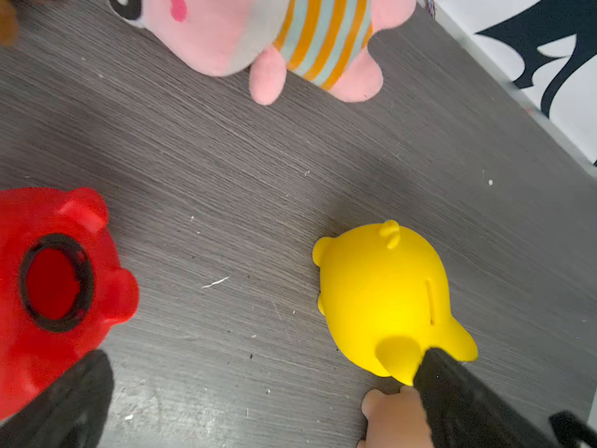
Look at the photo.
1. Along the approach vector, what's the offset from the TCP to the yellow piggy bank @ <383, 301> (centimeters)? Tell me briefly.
About 11.4 centimetres.
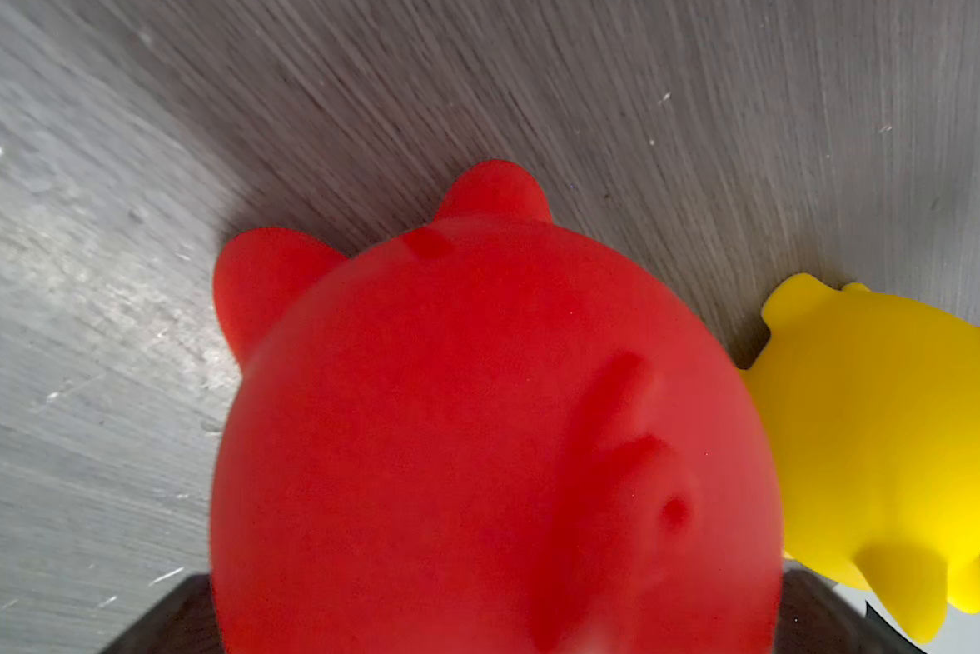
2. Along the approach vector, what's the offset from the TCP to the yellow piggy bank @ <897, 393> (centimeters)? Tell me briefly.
About 9.6 centimetres.
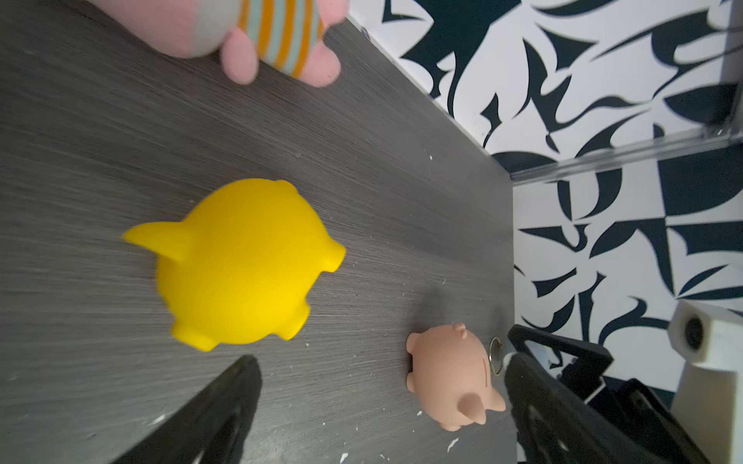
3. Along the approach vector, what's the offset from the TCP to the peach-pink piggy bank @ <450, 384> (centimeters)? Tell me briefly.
About 13.6 centimetres.
